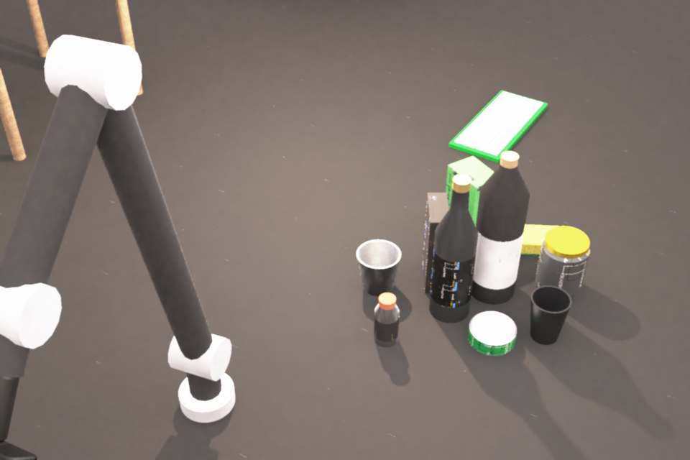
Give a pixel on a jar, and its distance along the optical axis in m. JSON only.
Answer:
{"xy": [563, 259], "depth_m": 1.546}

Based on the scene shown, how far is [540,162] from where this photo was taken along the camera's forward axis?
1983 mm

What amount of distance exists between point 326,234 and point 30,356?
2.059 ft

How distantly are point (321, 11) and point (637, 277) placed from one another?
4.637ft

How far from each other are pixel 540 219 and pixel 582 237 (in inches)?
9.69

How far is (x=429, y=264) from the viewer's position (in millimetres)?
1587

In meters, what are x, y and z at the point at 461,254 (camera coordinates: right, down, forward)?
(0.203, 0.043, 1.465)

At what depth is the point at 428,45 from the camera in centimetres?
245.6

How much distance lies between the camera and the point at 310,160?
6.539 ft

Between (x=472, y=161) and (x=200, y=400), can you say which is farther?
(x=472, y=161)

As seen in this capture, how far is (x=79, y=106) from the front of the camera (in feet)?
2.94

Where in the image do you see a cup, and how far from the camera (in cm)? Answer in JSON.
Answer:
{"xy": [545, 320], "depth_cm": 147.8}

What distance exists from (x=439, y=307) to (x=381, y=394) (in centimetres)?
21.4

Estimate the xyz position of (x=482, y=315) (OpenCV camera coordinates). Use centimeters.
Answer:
(25.1, 15.7, 153.4)

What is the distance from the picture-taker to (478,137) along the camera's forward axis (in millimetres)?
2036

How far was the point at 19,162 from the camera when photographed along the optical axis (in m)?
2.00

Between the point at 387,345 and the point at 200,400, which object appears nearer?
the point at 200,400

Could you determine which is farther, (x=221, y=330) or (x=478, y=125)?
(x=478, y=125)

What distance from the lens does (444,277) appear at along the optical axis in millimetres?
1504
